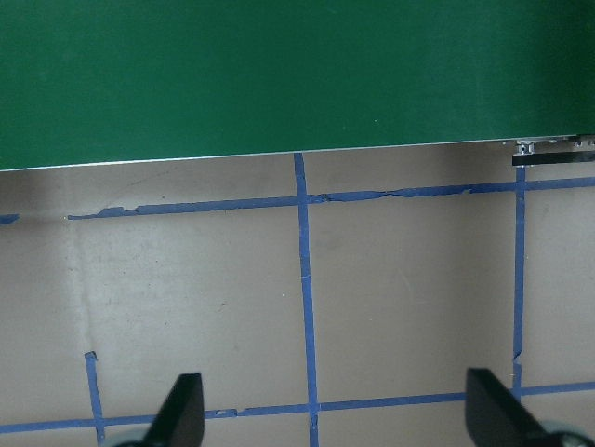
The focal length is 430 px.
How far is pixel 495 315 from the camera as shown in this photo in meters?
0.492

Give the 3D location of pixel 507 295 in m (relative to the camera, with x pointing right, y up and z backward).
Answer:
(0.234, -0.083, -0.489)

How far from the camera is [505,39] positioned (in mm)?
383

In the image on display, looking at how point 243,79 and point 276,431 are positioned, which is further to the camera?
point 276,431

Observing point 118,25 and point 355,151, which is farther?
point 355,151

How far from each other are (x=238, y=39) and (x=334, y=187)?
177 mm

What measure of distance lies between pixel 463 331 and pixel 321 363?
0.549ft

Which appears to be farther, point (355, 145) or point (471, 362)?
point (471, 362)

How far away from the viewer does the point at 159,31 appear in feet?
1.220

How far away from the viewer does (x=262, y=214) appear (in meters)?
0.468

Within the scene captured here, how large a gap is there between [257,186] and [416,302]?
0.721 feet

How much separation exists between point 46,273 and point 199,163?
20.7 centimetres

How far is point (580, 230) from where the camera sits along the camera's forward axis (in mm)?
481

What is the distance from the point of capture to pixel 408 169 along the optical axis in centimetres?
46.6

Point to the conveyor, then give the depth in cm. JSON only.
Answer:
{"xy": [297, 74], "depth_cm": 38.0}

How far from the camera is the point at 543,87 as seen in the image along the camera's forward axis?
38.8 cm

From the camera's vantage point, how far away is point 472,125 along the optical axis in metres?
0.389

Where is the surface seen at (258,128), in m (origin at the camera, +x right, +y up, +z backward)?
(-0.038, 0.084, -0.383)
